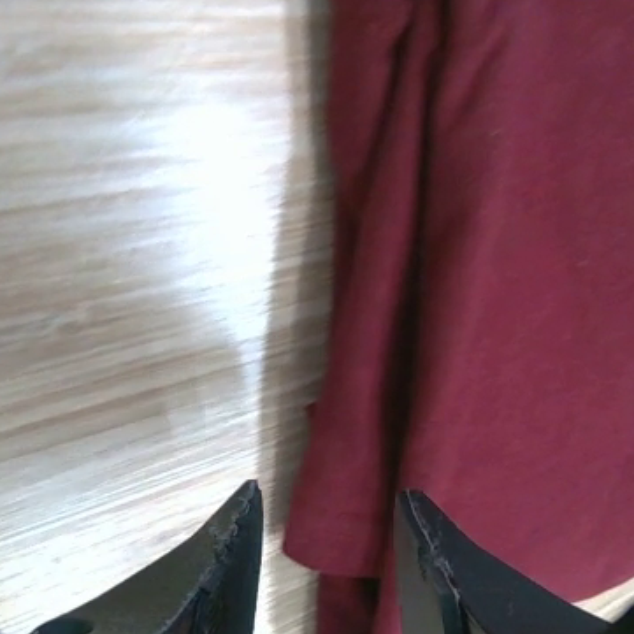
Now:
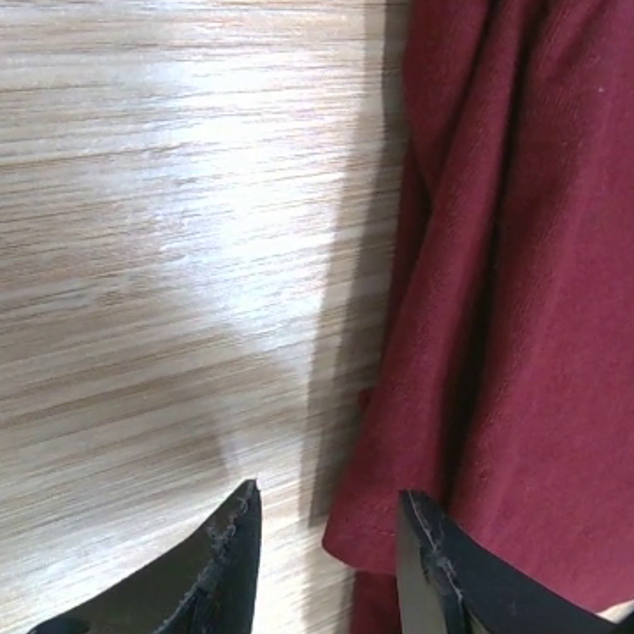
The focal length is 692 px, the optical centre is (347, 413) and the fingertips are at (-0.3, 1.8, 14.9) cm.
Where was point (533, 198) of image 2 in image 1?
[449, 225]
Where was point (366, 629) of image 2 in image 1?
[330, 630]
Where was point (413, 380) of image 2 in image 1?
[352, 394]
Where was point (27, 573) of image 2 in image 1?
[3, 580]
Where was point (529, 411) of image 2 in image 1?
[463, 419]
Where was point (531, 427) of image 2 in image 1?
[467, 434]
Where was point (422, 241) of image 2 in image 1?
[352, 267]
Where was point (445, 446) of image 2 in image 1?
[385, 454]
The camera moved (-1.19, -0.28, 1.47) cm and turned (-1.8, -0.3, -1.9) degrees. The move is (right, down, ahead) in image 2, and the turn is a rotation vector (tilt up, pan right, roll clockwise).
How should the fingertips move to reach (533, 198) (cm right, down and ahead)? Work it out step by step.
Match in image 1: (449, 225)
Lens distortion: small
Without the rotation = (449, 225) rotated by (1.8, 0.3, 1.9) degrees = (460, 205)
Shift in x = 460 - 533 = -73 px
Pixels from centre = 460 - 347 = 113 px
Depth = (focal length * move right - pixels from centre * move ahead) / shift = (692 * (-1.19) - 113 * 1.47) / (-73) = (-823.48 - 166.11) / (-73) = -989.59 / (-73) = 13.6 cm
Right of the camera = (x - centre x) * depth / focal length = (533 - 347) * 13.6 / 692 = 3.7 cm
Down from the camera = (y - centre y) * depth / focal length = (198 - 413) * 13.6 / 692 = -4.2 cm
From the fingertips = (right, down, depth) - fingertips = (3.7, -4.2, 13.6) - (-0.3, 1.8, 14.9) = (4.0, -6.0, -1.3) cm
Between the fingers? no
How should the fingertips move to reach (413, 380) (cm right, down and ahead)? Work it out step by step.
Match in image 1: (352, 394)
Lens distortion: small
Without the rotation = (352, 394) rotated by (1.8, 0.3, 1.9) degrees = (357, 372)
Shift in x = 357 - 413 = -56 px
Pixels from centre = 357 - 347 = 10 px
Depth = (focal length * move right - pixels from centre * move ahead) / shift = (692 * (-1.19) - 10 * 1.47) / (-56) = (-823.48 - 14.7) / (-56) = -838.18 / (-56) = 15.0 cm
Right of the camera = (x - centre x) * depth / focal length = (413 - 347) * 15.0 / 692 = 1.4 cm
Down from the camera = (y - centre y) * depth / focal length = (380 - 413) * 15.0 / 692 = -0.7 cm
From the fingertips = (right, down, depth) - fingertips = (1.4, -0.7, 15.0) - (-0.3, 1.8, 14.9) = (1.7, -2.5, 0.1) cm
Between the fingers? no
